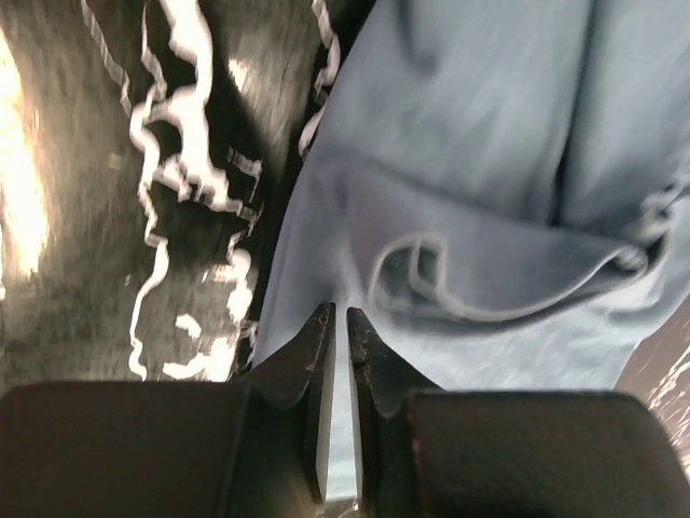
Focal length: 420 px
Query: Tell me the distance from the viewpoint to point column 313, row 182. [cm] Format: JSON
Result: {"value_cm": 13.0}
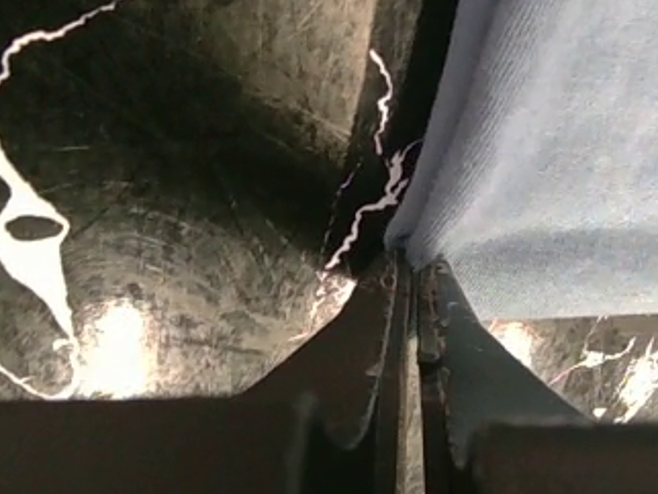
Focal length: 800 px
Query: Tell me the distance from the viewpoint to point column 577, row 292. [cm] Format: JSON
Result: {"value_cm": 17.3}
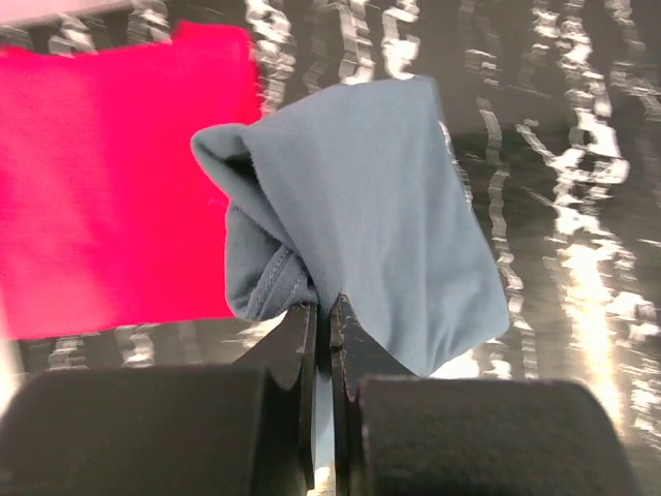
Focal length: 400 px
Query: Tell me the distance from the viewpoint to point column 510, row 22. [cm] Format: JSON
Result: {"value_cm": 32.5}
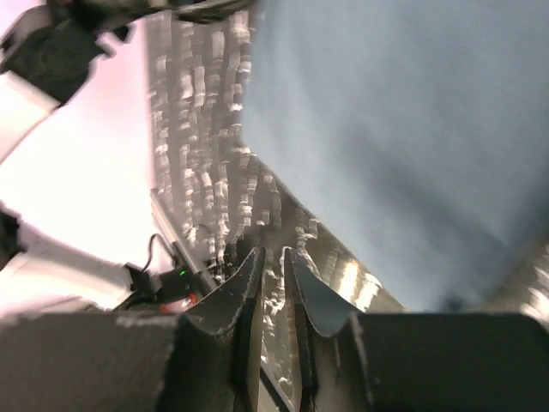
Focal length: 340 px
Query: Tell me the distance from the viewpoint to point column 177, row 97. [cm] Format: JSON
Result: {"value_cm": 54.3}
